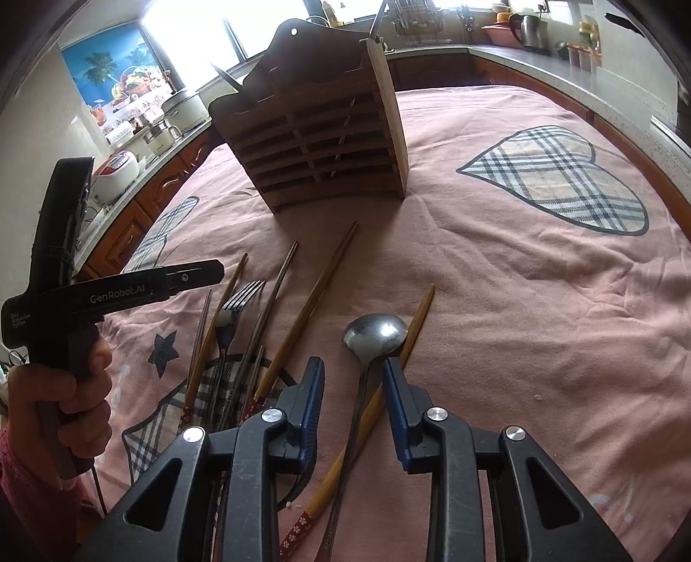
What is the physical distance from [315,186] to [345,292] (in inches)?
4.65

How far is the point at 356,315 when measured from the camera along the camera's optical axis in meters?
0.160

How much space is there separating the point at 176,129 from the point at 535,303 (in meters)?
1.859

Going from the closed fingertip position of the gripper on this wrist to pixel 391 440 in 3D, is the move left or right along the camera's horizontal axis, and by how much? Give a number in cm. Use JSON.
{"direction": "right", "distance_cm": 1.8}

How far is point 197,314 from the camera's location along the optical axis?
0.208 m

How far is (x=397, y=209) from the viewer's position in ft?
0.685

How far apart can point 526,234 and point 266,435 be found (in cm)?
19.0

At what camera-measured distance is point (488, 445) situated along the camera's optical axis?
0.065 m

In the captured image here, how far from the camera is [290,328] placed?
16.9cm

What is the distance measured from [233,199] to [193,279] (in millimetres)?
206

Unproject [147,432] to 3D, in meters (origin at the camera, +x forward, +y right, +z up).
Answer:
(0.155, -0.175, -0.116)

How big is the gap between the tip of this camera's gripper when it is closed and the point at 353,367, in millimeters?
11

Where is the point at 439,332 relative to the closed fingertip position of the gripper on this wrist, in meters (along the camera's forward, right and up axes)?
(0.007, 0.046, 0.017)

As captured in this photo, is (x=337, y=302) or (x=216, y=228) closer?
(x=337, y=302)

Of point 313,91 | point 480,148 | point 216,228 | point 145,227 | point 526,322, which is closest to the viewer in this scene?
point 526,322

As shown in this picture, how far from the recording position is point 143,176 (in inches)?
34.14

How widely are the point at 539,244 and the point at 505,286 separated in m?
0.047

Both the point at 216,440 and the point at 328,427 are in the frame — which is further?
the point at 328,427

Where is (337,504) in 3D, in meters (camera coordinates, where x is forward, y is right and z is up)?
(0.102, -0.007, -0.102)

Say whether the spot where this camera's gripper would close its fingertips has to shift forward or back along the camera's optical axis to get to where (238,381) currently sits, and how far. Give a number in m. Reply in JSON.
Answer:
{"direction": "forward", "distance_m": 0.026}

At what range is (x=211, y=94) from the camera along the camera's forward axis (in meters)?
1.449

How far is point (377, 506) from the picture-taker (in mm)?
97

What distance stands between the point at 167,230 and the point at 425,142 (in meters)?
0.411

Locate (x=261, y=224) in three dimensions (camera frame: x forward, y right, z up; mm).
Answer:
(258, -93, 75)

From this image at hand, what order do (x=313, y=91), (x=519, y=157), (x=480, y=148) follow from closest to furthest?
(x=313, y=91)
(x=519, y=157)
(x=480, y=148)

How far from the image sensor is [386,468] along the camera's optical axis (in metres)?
0.107

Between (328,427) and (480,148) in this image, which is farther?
(480,148)
